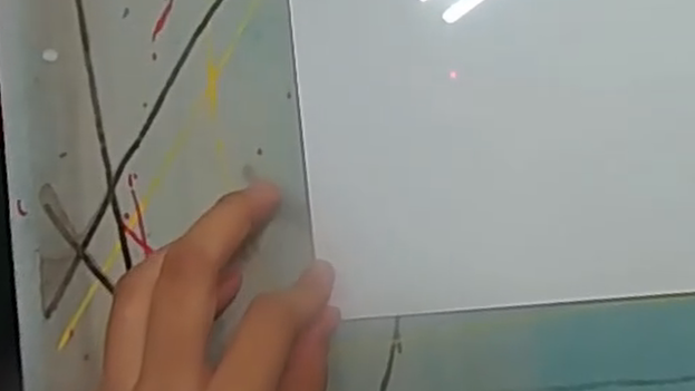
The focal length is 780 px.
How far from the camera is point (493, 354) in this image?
29.9 cm

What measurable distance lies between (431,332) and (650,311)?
0.079 m

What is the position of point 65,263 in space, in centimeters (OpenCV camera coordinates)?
(-11.1, 2.6, 30.6)

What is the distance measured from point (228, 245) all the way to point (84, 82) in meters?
0.102

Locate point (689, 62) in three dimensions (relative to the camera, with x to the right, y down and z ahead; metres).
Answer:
(0.133, -0.052, 0.305)

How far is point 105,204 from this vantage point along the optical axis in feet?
1.002

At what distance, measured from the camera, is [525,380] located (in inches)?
11.76

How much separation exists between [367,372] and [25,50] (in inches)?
7.24

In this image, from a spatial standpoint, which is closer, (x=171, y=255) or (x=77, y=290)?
(x=171, y=255)

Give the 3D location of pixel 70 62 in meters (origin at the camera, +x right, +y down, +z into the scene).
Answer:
(-0.110, -0.053, 0.302)

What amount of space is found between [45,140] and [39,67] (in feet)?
0.098

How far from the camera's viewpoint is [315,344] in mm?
286

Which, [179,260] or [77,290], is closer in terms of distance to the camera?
[179,260]

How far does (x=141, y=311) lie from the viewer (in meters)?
0.250

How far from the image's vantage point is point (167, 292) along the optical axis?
9.69 inches

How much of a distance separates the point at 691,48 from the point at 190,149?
0.198 metres

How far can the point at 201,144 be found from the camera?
29.9 centimetres

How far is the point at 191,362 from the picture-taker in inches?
9.53

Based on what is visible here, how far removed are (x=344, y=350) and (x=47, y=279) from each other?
12.0cm

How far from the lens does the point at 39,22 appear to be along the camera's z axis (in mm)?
301

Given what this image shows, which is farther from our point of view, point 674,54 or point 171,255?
point 674,54
